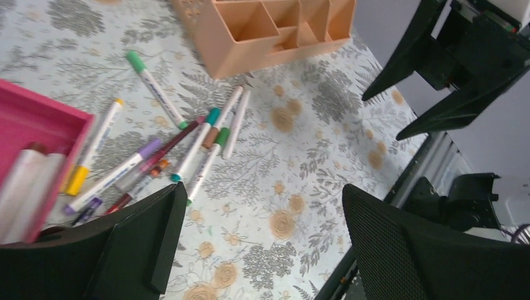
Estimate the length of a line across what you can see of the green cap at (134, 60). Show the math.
Real size ≈ 3.1 cm
Edges: (128, 52), (142, 70)
Size in pixels = √((142 − 128)² + (70 − 52)²) = 23 px
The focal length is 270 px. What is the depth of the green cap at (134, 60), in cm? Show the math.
Depth = focal length × real size / size in pixels = 270 × 3.1 / 23 = 36.4 cm
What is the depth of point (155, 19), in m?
0.398
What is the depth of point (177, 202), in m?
0.134
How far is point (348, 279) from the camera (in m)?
0.419
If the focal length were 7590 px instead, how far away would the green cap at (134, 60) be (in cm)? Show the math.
Depth = focal length × real size / size in pixels = 7590 × 3.1 / 23 = 1023.0 cm
